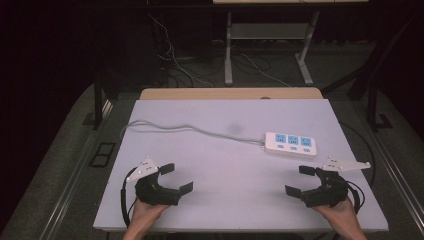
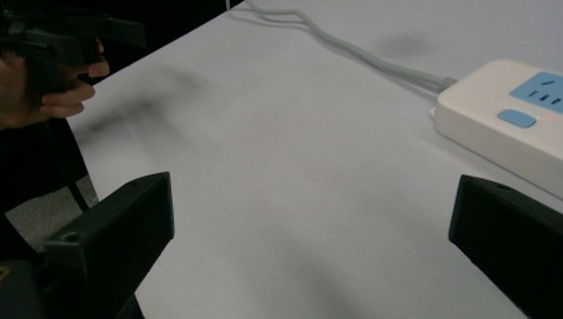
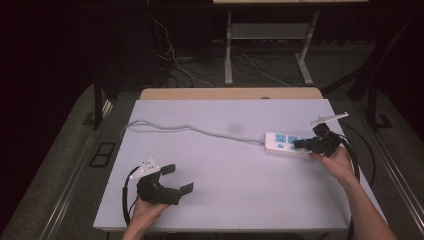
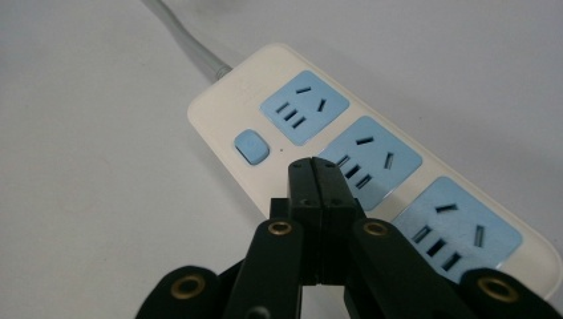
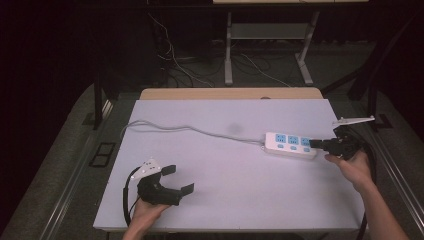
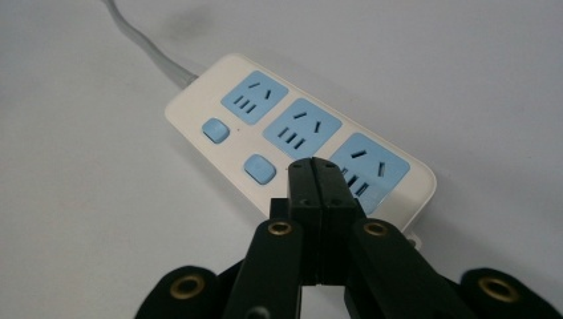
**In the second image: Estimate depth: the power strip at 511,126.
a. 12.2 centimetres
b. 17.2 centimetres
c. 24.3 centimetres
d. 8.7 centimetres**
b

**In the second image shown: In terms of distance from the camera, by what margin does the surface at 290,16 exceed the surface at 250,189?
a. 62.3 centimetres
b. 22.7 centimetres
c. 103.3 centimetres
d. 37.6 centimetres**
b

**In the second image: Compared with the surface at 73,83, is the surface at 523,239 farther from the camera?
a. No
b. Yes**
a

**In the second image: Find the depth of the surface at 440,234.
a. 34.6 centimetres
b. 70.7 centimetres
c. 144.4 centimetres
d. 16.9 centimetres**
d

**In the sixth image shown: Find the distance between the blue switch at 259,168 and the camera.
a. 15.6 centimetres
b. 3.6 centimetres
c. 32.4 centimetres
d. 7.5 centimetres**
a

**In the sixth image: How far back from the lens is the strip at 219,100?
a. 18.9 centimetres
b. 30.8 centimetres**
a

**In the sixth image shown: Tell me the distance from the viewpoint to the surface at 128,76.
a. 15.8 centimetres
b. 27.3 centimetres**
b

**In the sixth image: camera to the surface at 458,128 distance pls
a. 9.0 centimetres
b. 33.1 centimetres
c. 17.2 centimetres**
c

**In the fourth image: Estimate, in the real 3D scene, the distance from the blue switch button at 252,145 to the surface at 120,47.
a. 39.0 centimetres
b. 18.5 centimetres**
b

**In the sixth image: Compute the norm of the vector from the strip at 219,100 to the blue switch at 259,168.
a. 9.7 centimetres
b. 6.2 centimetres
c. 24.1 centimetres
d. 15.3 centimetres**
b

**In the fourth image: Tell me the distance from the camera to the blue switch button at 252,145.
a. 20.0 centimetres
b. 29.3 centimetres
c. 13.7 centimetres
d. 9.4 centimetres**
c

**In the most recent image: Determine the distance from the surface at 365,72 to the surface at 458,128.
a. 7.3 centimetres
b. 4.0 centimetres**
a

